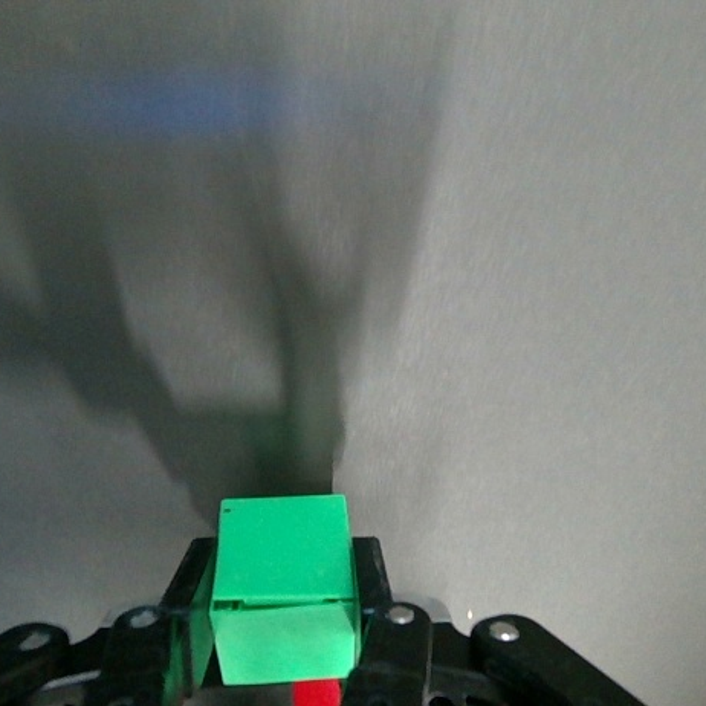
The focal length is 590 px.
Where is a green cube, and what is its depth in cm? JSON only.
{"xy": [281, 581], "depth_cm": 13.9}
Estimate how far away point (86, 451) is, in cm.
16.6
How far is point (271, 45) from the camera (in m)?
0.113
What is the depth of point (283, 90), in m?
0.118
